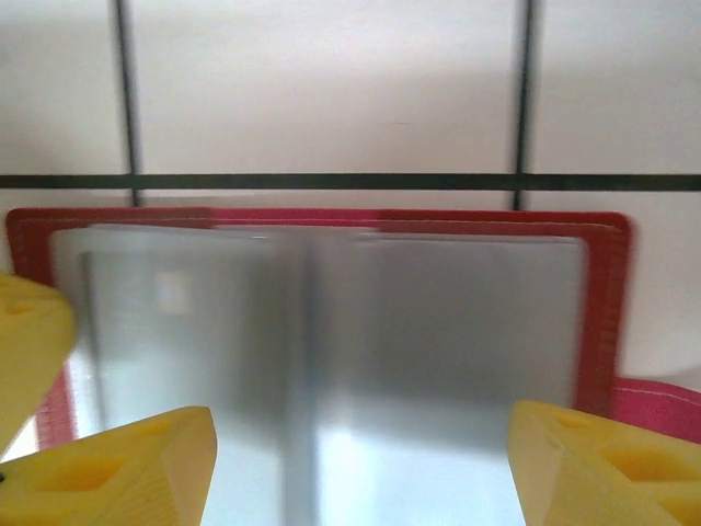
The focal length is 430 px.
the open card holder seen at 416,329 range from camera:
0.107 m
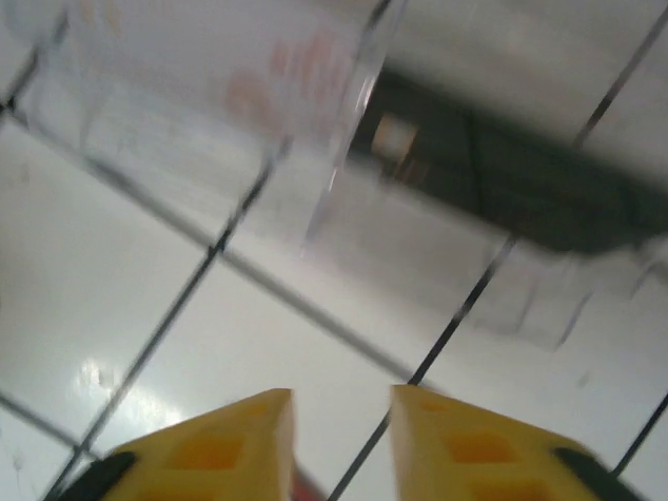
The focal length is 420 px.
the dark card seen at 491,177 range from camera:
0.174 m
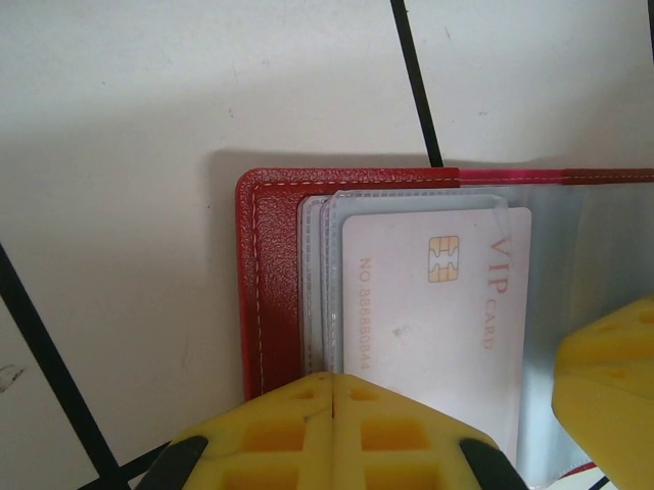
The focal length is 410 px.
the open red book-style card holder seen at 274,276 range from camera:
0.088 m
